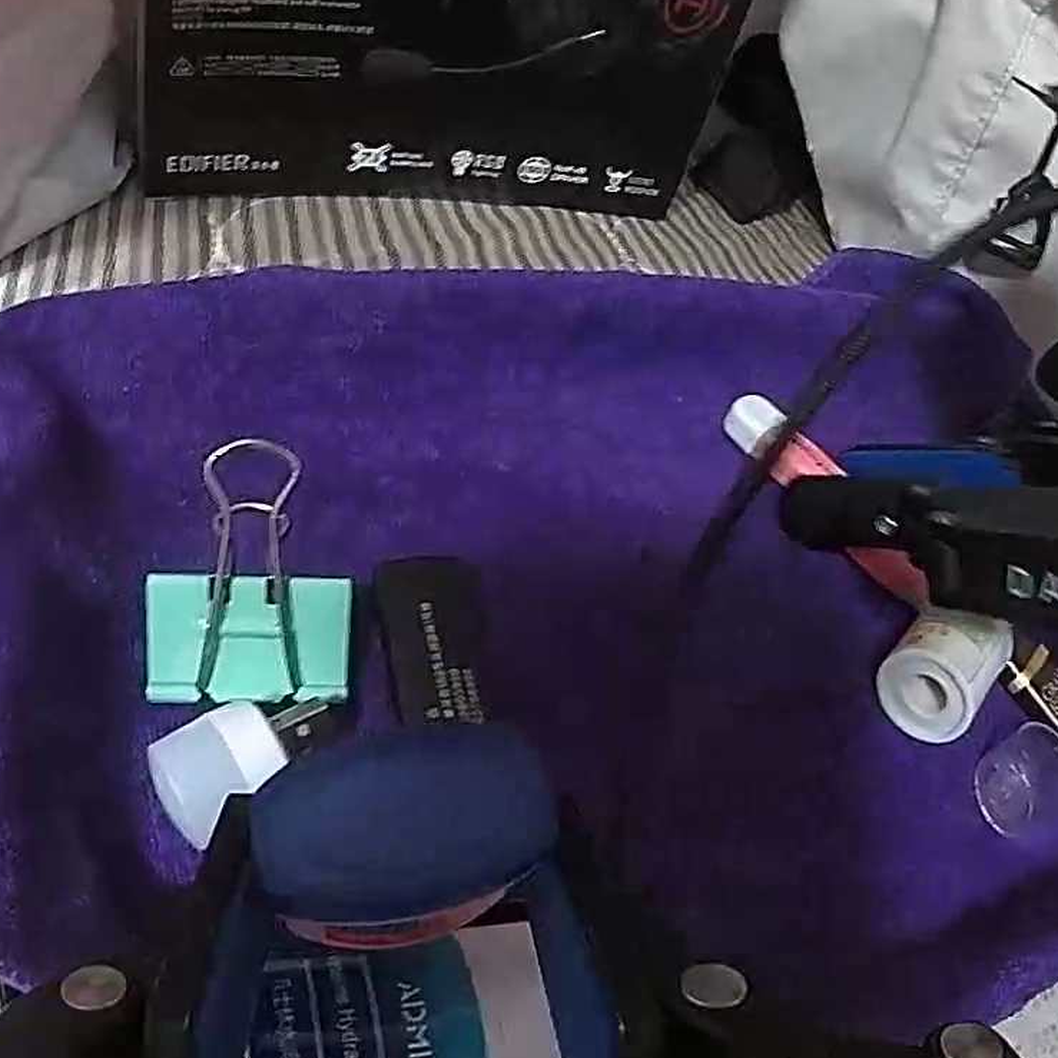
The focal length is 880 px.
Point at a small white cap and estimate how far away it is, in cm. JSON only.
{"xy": [206, 756], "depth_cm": 15.2}
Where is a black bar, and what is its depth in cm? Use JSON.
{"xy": [435, 642], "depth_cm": 18.4}
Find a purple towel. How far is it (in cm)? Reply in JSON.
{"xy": [557, 405], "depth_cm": 23.8}
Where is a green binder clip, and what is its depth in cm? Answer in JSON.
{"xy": [249, 627], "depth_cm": 17.4}
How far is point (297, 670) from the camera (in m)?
0.18
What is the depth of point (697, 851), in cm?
17.7
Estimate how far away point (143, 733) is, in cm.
17.0
